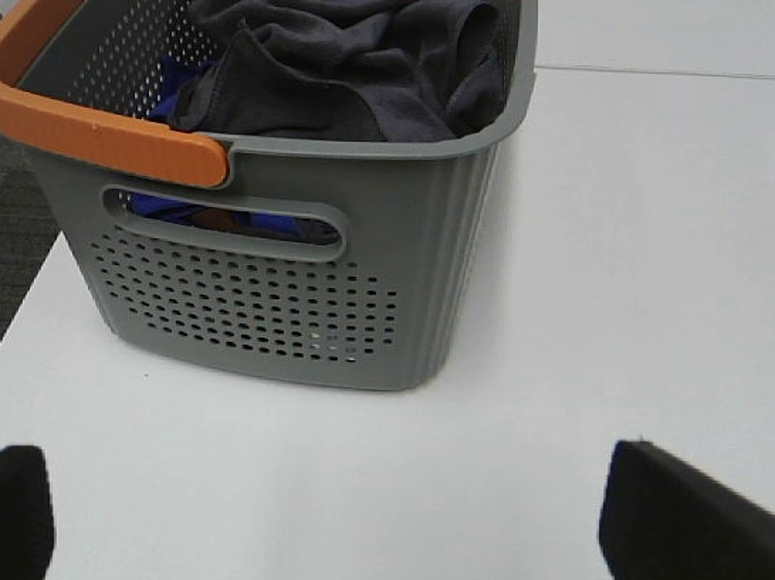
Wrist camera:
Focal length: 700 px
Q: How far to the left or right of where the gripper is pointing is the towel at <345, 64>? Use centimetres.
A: That's 1.9 centimetres right.
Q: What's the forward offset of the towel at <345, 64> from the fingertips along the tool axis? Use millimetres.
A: About 438 millimetres, forward only.
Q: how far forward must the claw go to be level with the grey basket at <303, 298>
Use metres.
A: Estimated 0.246 metres.
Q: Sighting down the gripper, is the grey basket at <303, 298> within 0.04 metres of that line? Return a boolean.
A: false
